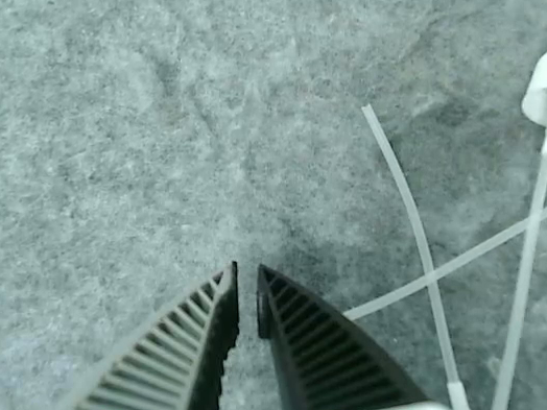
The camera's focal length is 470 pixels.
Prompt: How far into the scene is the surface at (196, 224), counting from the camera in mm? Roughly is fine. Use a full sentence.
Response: The camera depth at the surface at (196, 224) is 156 millimeters.

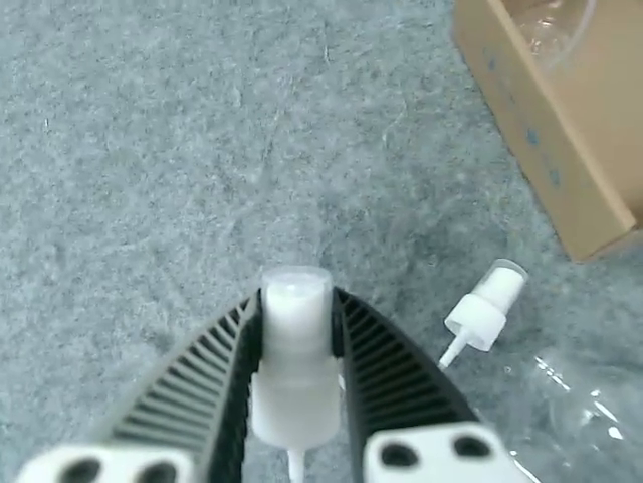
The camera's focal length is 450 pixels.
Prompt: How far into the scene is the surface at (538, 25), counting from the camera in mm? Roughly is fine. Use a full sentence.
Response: The camera depth at the surface at (538, 25) is 269 millimeters.

